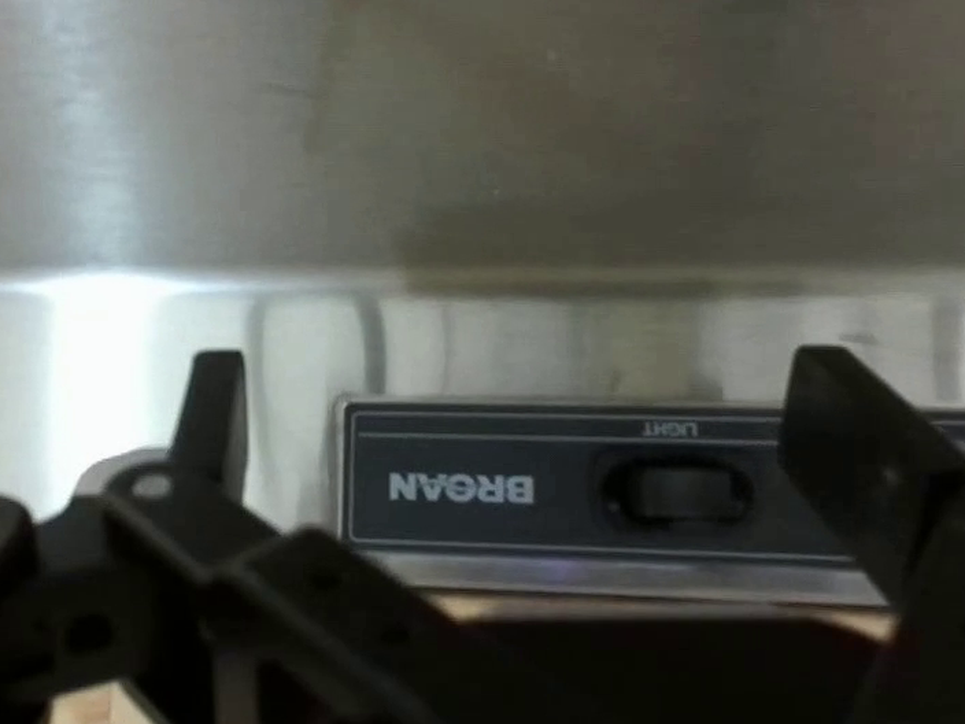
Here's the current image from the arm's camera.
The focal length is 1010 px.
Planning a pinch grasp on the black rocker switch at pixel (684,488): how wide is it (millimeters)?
13mm
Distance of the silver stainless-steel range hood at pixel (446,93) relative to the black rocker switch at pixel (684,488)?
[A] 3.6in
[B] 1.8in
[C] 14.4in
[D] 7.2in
A
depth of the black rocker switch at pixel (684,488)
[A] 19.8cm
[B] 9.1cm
A
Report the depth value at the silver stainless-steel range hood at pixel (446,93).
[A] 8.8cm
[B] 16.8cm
B
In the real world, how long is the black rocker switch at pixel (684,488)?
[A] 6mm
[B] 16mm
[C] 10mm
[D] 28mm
D
